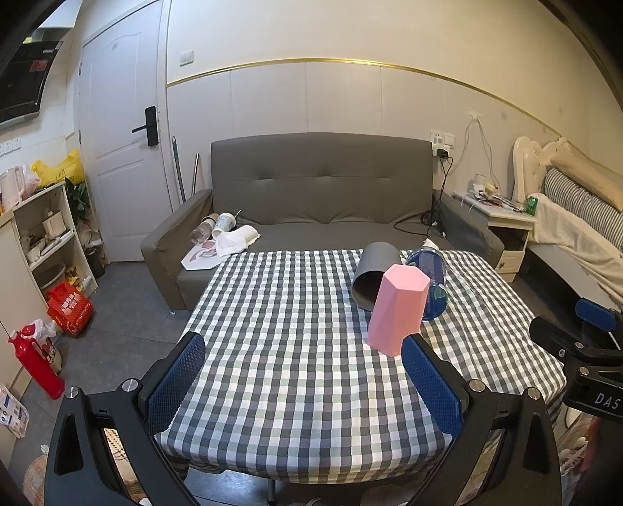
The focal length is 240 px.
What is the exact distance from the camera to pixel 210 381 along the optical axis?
233mm

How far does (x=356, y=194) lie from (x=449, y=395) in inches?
44.98

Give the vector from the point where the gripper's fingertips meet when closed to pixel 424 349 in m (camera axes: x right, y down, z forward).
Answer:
(0.053, 0.001, -0.040)

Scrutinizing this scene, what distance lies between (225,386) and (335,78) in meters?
1.318

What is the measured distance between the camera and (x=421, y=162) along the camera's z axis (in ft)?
3.410

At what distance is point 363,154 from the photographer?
1.045 meters

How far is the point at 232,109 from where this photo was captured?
102.5 centimetres

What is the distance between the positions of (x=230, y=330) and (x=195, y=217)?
2.894 ft

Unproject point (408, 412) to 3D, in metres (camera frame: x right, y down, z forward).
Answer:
(0.106, 0.147, 0.192)

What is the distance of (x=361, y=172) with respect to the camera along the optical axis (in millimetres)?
1075

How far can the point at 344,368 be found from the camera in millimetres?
251

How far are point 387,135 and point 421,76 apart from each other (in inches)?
17.63

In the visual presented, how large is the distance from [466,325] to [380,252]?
175mm

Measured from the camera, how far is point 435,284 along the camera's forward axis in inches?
10.69

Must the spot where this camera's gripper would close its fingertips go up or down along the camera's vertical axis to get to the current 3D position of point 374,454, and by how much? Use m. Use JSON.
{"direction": "down", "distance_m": 0.133}

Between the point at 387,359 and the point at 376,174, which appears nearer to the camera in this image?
the point at 387,359

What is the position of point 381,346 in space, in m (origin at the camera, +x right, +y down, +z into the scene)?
(0.092, 0.094, 0.262)

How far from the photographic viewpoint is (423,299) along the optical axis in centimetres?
22.4

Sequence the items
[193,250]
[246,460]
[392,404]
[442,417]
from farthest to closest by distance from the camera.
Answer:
1. [193,250]
2. [392,404]
3. [246,460]
4. [442,417]

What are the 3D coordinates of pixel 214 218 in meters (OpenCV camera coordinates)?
(-0.426, -0.232, 1.085)

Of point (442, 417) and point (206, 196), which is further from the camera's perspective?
point (206, 196)

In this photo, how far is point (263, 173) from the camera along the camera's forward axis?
109.7 centimetres

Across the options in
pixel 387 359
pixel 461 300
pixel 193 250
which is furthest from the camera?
pixel 193 250

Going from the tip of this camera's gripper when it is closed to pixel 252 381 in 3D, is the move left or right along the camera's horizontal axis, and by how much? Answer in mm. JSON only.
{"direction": "left", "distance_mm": 55}

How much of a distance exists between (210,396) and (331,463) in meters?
0.141

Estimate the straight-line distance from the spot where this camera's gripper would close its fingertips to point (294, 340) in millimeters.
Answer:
170
